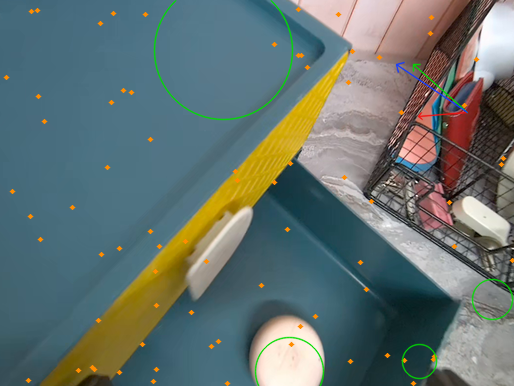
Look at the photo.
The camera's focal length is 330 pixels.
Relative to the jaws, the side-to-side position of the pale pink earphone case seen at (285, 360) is 0.4 in to the right.
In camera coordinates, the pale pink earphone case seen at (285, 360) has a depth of 8.0 in.
